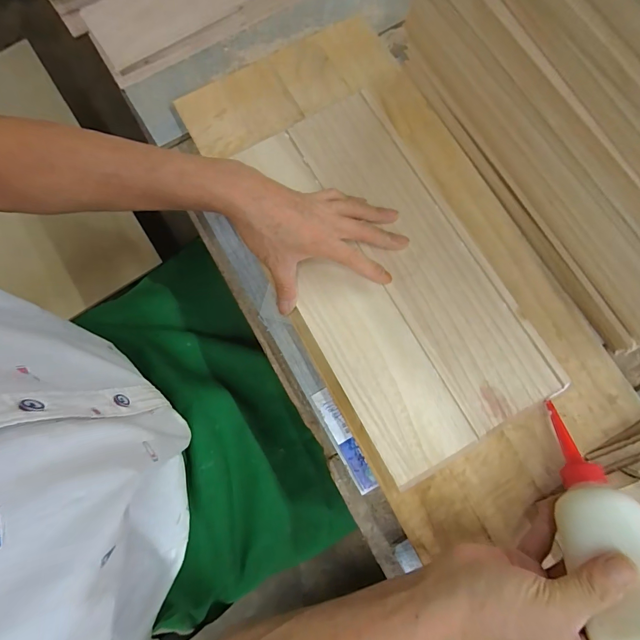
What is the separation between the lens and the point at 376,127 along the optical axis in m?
0.396

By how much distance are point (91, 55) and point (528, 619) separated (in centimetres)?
184.4

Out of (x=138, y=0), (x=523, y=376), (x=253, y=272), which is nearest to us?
(x=523, y=376)

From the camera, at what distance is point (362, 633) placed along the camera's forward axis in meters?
0.243

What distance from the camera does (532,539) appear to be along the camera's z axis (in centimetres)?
29.2

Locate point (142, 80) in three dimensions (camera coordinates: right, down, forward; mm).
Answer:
(-209, -283, 420)

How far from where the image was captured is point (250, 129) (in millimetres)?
400

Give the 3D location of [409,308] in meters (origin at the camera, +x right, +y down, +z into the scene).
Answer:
(0.088, -0.011, 0.353)

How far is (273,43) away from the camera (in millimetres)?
442

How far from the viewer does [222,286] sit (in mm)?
483

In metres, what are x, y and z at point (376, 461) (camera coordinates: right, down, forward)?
(0.053, 0.131, 0.331)

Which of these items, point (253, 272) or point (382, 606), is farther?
point (253, 272)

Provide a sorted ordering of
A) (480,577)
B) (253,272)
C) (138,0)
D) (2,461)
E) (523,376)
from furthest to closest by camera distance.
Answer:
(138,0)
(253,272)
(523,376)
(480,577)
(2,461)

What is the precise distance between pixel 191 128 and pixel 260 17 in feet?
0.580

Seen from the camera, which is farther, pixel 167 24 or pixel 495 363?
pixel 167 24

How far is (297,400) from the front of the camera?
36.0 cm

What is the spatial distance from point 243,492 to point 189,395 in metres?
0.119

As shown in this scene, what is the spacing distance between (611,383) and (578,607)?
20.6cm

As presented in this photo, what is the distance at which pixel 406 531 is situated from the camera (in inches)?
12.58

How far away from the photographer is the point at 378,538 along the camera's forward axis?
13.15 inches

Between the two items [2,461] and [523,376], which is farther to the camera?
[523,376]

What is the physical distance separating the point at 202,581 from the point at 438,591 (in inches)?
8.95
